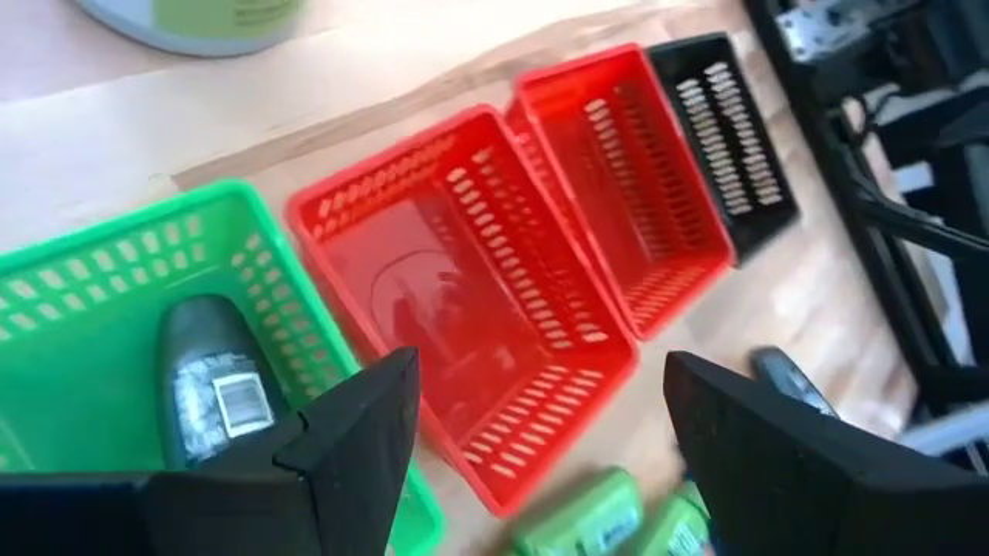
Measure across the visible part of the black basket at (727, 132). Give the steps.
Physical size ≈ 15.6 cm
Edge pixels: (685, 39), (771, 237)
Size in the image = sqrt((771 - 685)^2 + (237 - 39)^2) = 216 px
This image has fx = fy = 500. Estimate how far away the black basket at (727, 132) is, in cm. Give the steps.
Distance = focal length * physical size / size in the image = 500 * 15.6 / 216 = 36.1 cm
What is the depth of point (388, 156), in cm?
20.3
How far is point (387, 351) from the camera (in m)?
0.19
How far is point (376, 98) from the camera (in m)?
0.27
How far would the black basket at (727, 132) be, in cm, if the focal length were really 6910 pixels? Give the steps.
Distance = focal length * physical size / size in the image = 6910 * 15.6 / 216 = 499.1 cm
